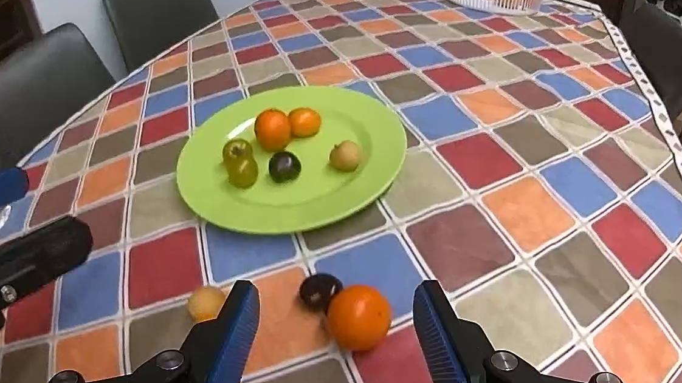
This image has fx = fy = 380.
[request] Turning the picture a quarter turn counterclockwise, is the glossy orange at pixel (359,313) then below or above the green tomato at pixel (244,173)?
A. above
B. below
[reply] A. above
[request] Suppose a sound pulse were emitted from the camera. Which would it hit later, the green tomato at pixel (244,173) or the glossy orange at pixel (359,313)?
A. the green tomato
B. the glossy orange
[reply] A. the green tomato
[request] If your gaze crosses the photo side to side and lands on the green tomato at pixel (244,173) later than the glossy orange at pixel (359,313), which edge is it heading toward, right or left?
A. left
B. right
[reply] A. left
[request] With y measured upward from the image's bottom edge, which of the green tomato at pixel (244,173) or the glossy orange at pixel (359,313) comes first when sorting by y descending?
A. the glossy orange
B. the green tomato
[reply] B. the green tomato
[request] If pixel size alone were used to judge real size, would that method underestimate or overestimate the green tomato at pixel (244,173) relative to the glossy orange at pixel (359,313)?
A. underestimate
B. overestimate
[reply] A. underestimate
